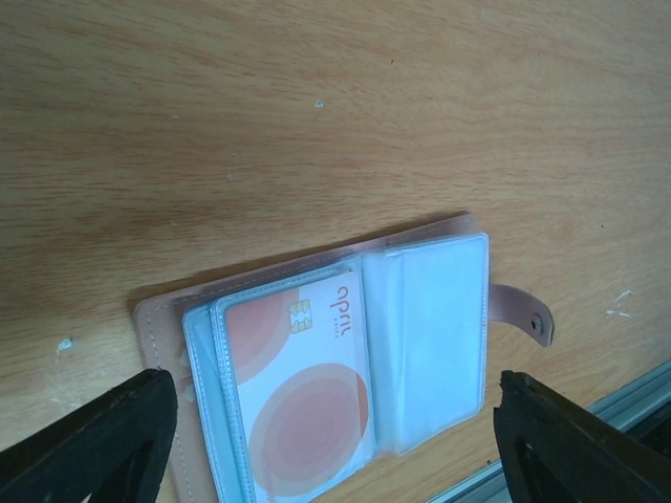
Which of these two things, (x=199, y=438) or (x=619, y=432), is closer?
(x=619, y=432)

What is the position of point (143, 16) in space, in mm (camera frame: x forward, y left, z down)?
(117, 54, -67)

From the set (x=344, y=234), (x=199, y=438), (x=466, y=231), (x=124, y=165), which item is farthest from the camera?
(x=466, y=231)

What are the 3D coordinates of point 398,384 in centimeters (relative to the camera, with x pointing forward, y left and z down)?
(17.7, -2.9, 5.9)

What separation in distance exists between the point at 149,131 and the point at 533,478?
13.1 cm

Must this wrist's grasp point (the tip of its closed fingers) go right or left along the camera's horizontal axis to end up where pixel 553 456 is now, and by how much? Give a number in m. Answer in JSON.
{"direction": "right", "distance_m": 0.037}

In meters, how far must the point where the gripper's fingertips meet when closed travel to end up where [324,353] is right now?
0.061

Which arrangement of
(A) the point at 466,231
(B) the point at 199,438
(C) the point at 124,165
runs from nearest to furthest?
(C) the point at 124,165 < (B) the point at 199,438 < (A) the point at 466,231

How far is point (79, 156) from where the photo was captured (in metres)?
0.113

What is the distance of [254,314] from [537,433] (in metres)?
0.090

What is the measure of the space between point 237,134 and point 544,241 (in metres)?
0.197

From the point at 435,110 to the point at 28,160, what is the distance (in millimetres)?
152

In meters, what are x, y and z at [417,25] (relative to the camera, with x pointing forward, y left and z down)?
(0.170, -0.036, -0.093)

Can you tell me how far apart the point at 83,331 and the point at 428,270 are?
12.7 cm

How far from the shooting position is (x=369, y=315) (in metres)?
0.169

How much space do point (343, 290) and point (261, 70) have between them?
8.3cm

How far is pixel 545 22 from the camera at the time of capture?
21.6cm

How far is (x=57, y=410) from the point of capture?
0.393ft

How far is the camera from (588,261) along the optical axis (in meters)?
0.280

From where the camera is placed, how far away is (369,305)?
6.62 inches

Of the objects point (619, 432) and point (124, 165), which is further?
point (124, 165)

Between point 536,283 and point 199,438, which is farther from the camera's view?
point 536,283

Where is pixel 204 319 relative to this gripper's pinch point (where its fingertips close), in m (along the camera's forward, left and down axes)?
(0.034, 0.041, -0.011)

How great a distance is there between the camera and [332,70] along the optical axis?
0.499ft

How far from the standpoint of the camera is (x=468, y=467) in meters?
0.240

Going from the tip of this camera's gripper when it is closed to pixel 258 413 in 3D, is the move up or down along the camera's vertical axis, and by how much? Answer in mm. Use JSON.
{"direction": "down", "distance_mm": 24}

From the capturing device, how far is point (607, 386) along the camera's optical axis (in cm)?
33.0
